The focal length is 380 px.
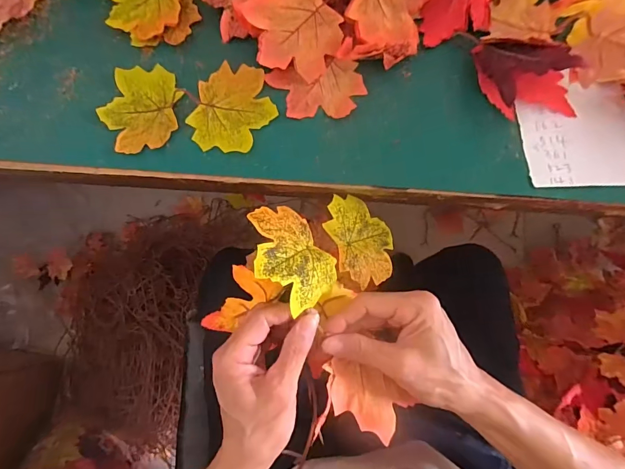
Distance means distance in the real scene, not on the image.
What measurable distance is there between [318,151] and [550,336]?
30.93 inches

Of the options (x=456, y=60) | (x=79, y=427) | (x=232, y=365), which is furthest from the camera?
(x=79, y=427)

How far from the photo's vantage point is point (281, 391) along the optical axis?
273 mm

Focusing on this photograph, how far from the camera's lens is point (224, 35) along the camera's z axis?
0.387 m

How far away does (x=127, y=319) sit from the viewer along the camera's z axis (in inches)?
33.19

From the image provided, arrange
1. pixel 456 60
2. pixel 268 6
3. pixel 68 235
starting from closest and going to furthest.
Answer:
pixel 268 6 → pixel 456 60 → pixel 68 235

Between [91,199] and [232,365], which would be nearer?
[232,365]

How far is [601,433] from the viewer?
0.743 m

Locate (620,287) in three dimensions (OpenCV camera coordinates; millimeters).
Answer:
(540, 93, 723)

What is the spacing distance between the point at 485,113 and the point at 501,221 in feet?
2.510

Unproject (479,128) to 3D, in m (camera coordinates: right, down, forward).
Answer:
(0.156, -0.100, 0.372)

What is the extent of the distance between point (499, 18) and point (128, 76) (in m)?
0.373

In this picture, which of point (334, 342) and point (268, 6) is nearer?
point (334, 342)

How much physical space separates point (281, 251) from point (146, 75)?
0.786 feet

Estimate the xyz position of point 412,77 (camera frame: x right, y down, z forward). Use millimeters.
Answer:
(97, -155, 383)

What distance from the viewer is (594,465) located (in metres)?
0.294

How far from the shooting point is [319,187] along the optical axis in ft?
1.201

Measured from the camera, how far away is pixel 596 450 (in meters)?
0.300

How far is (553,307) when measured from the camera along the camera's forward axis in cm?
93.2

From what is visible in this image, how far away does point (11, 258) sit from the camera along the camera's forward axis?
0.900 meters

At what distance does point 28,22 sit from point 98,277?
2.448 feet

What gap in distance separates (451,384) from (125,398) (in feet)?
2.628
